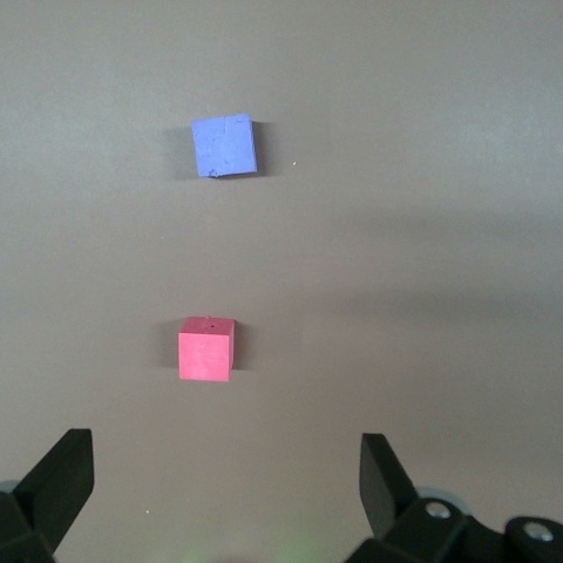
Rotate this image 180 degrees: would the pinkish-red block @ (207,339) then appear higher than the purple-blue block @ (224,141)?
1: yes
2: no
1
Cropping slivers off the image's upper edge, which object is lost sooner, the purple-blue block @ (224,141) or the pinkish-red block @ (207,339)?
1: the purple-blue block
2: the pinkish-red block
1
